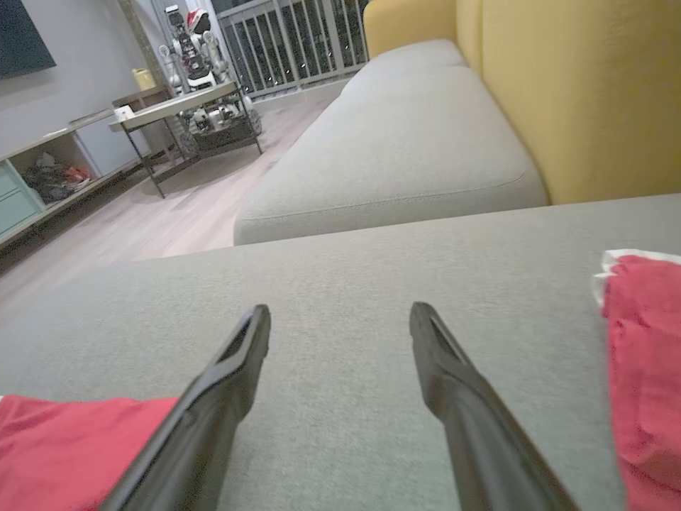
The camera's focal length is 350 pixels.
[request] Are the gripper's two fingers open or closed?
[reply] Open
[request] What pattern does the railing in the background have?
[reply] It has a row of evenly spaced vertical bars.
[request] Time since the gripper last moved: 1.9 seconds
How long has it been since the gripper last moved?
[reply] It has been 1.9 seconds since the gripper last moved.
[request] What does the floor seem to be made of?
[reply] Wood or wood-look planks
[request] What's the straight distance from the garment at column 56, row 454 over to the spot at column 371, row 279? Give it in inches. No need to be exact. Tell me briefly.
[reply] About 10 in apart.
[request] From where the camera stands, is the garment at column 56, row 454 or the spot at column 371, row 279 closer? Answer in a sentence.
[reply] That would be the garment at column 56, row 454.
